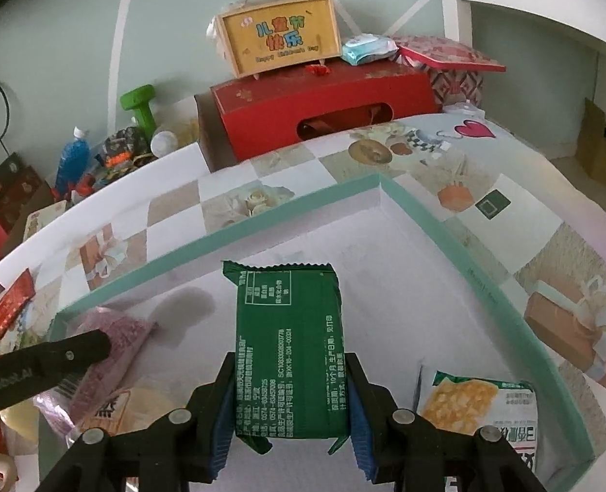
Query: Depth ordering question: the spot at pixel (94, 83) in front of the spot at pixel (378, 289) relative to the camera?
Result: no
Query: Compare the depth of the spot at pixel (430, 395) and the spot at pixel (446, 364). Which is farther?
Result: the spot at pixel (446, 364)
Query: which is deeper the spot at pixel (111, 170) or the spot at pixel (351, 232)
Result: the spot at pixel (111, 170)
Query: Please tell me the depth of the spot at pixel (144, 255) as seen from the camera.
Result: ~9.6 inches
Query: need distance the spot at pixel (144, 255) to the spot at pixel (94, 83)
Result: ~18.7 inches
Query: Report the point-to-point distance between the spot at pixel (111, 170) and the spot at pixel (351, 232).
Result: ~18.5 inches
